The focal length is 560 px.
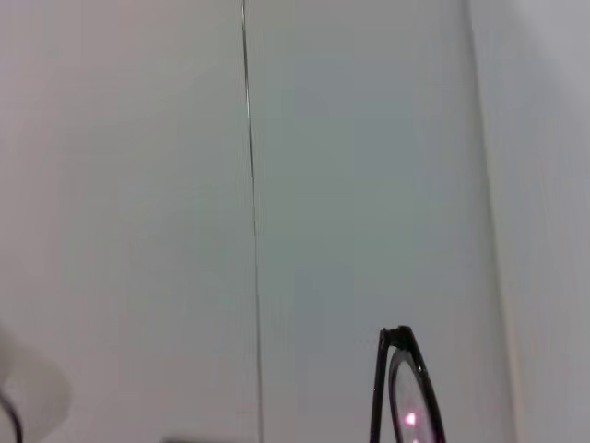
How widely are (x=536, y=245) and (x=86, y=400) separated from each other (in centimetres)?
55.1

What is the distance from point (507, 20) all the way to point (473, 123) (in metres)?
0.130

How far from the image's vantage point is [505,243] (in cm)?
72.0

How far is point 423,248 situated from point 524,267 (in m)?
0.126

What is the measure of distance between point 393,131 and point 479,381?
1.091ft

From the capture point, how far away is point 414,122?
719mm

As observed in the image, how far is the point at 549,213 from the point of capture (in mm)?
668

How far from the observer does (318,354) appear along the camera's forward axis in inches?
26.19

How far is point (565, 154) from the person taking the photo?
2.119 ft

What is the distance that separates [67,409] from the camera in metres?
0.609

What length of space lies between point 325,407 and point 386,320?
0.414ft

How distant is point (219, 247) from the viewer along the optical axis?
2.153ft

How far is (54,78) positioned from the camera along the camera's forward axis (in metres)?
0.646

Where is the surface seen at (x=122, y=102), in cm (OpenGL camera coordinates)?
(-20.9, 14.0, -65.5)

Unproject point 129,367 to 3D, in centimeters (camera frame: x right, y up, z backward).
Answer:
(-19.0, -16.0, -62.3)

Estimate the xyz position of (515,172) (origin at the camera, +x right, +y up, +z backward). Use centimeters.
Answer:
(26.8, 6.4, -70.3)

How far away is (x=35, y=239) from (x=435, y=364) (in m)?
0.492

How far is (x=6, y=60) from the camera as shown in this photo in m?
0.640
